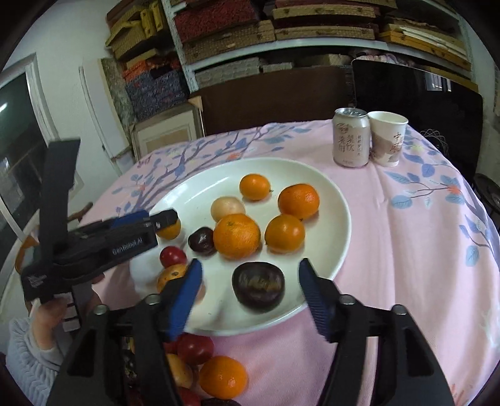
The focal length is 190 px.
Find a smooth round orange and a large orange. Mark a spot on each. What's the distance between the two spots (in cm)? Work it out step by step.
Smooth round orange: pixel (297, 200), depth ~ 19.3 cm
Large orange: pixel (237, 234), depth ~ 17.7 cm
Offset in the image plane ~ 6.8 cm
Depth offset = 19.3 - 17.7 = 1.6 cm
Distance = sqrt(offset in the image plane**2 + depth offset**2) = sqrt(6.8**2 + 1.6**2) = 7.0 cm
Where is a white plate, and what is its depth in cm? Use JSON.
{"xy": [219, 314], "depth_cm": 15.2}
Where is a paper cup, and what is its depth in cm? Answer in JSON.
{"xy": [387, 126], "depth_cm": 21.6}
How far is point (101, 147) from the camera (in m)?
1.011
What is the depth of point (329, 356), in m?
0.112
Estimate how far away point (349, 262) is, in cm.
17.1
